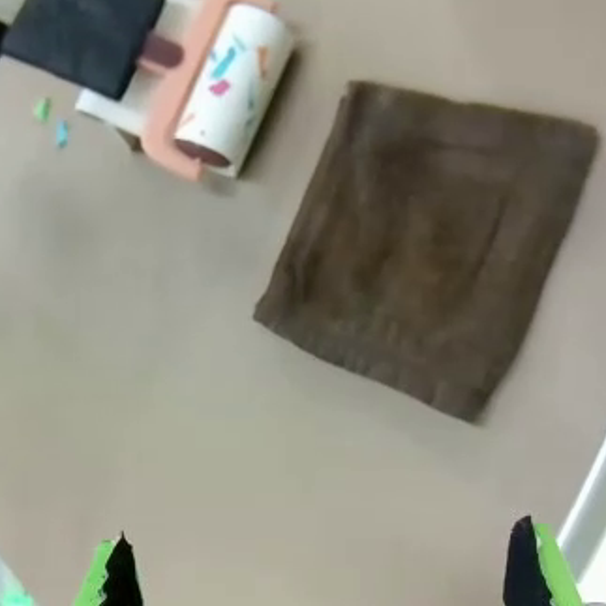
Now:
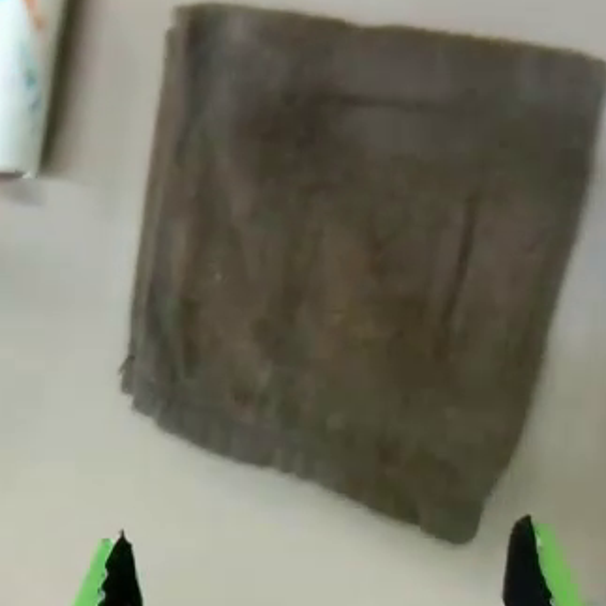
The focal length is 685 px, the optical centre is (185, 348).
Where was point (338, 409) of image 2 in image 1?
[396, 325]
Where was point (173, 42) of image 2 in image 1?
[343, 102]
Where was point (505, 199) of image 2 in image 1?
[522, 204]
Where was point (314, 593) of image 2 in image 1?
[352, 478]
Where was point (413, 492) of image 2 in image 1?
[435, 380]
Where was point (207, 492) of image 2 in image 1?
[294, 395]
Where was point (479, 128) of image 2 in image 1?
[513, 163]
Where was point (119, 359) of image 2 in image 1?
[258, 298]
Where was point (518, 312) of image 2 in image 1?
[521, 271]
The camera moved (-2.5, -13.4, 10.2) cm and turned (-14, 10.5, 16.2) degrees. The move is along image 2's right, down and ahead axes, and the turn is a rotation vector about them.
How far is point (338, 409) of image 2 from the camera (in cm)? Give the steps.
Match in image 1: (396, 325)
Lens distortion: too large to triangulate
Estimated depth: about 22.9 cm
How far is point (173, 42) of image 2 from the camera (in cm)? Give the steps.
Match in image 1: (343, 102)
Lens distortion: too large to triangulate
Estimated depth: about 24.5 cm
